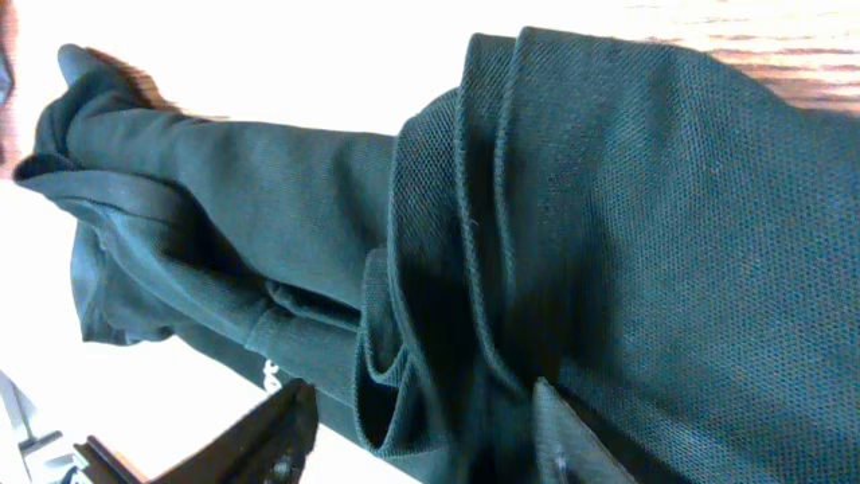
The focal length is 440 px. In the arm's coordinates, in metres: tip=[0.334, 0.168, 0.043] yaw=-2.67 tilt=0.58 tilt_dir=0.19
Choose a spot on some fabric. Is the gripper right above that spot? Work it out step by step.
Fabric: at (586, 244)
Where the gripper would land: (443, 382)
Error right in the image ≈ 0.024 m
Error up in the image ≈ 0.032 m
Image right, in the arm's axes = (cos(yaw), sin(yaw)) = (cos(-2.67), sin(-2.67)) = (-0.891, -0.454)
Image up, in the arm's axes = (-sin(yaw), cos(yaw)) = (0.454, -0.891)
Move = error right × image right + error up × image up = 0.024 × (-0.891, -0.454) + 0.032 × (0.454, -0.891) = (-0.007, -0.039) m
Target = tip + move = (0.334, 0.168) + (-0.007, -0.039) = (0.327, 0.129) m
Length of the move = √((-0.007)² + (-0.039)²) = 0.040 m
Lined up (within 0.02 m)? 0.040 ≥ 0.02, so no
